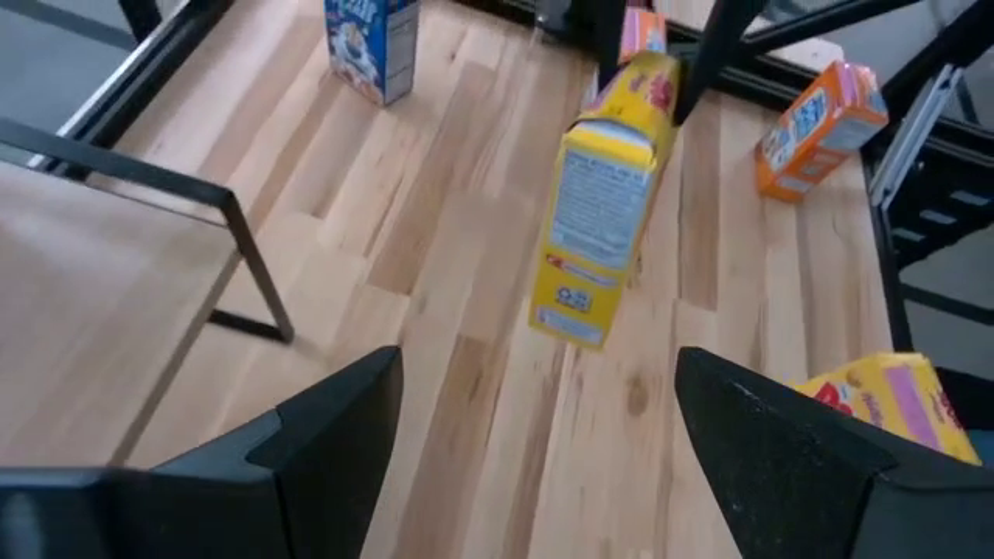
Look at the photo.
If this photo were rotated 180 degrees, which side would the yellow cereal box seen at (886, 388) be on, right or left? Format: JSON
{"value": "left"}
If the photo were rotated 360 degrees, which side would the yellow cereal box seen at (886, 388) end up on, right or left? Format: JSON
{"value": "right"}
